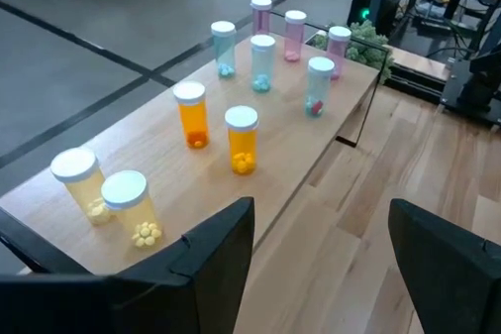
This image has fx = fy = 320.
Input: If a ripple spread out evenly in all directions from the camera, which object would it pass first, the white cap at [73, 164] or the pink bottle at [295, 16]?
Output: The white cap.
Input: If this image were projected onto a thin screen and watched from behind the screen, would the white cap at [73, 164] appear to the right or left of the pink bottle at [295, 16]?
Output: Right.
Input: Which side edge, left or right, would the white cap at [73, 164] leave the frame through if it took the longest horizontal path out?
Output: Right.
